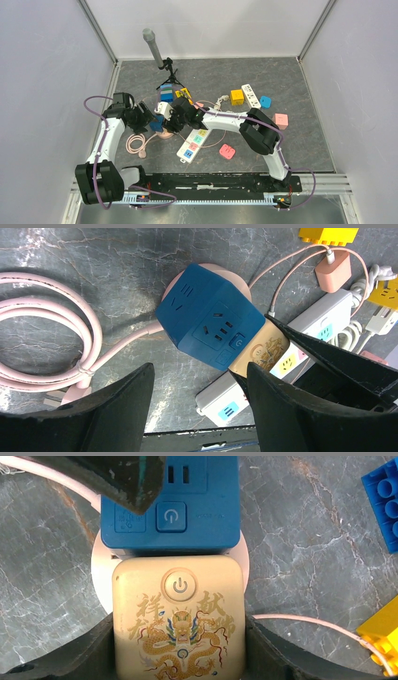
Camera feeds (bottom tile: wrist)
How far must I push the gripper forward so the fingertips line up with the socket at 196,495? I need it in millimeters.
approx. 21 millimeters
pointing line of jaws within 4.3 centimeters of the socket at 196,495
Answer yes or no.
no
